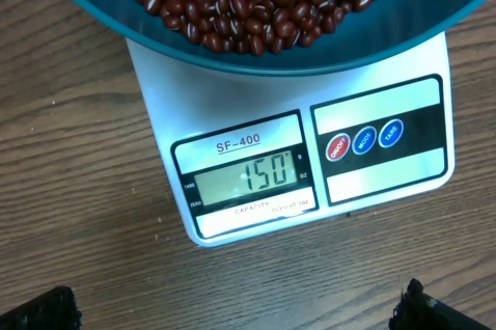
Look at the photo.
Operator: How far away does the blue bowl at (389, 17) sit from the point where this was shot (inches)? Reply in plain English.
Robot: The depth is 4.8 inches.
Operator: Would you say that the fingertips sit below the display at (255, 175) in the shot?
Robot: Yes.
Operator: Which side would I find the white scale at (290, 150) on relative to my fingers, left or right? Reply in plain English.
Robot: Right, no doubt.
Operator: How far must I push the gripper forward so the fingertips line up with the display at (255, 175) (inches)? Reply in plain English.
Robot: 3.7 inches or so.
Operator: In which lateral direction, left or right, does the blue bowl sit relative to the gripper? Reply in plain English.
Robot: Right.
